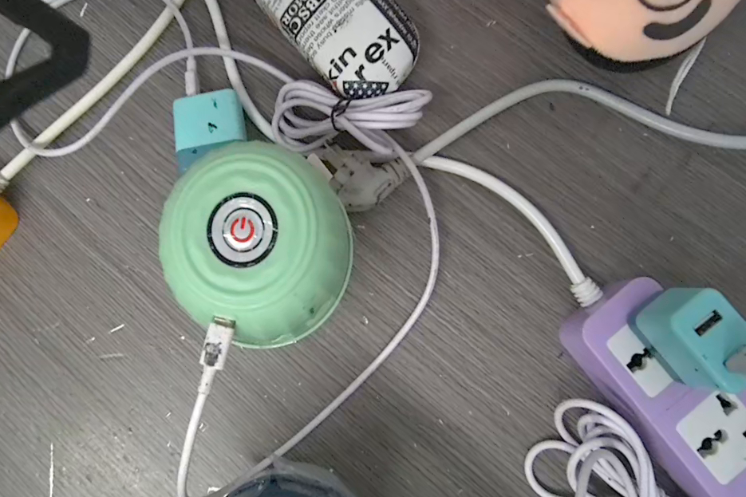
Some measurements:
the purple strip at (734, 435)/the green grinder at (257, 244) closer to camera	The green grinder
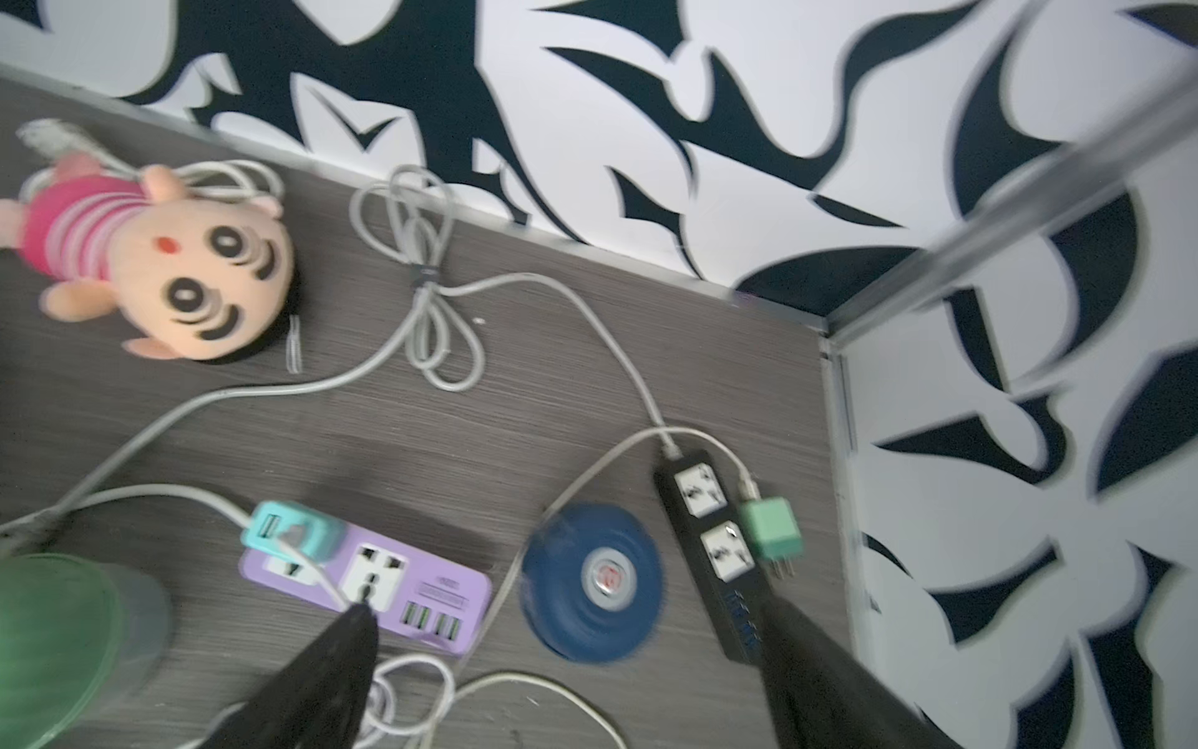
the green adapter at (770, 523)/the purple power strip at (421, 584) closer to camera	The purple power strip
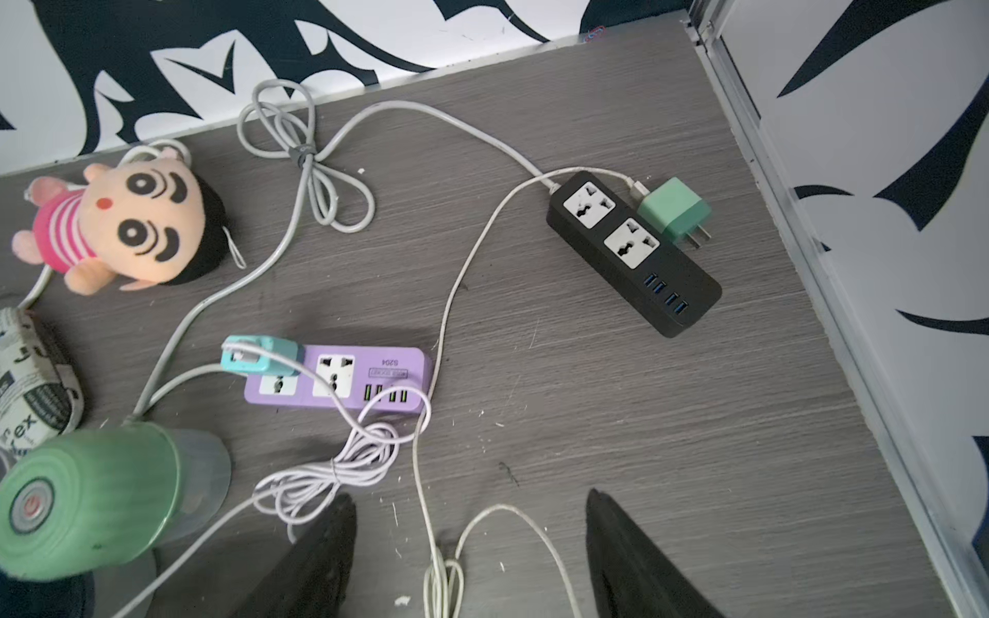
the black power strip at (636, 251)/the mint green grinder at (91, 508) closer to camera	The mint green grinder
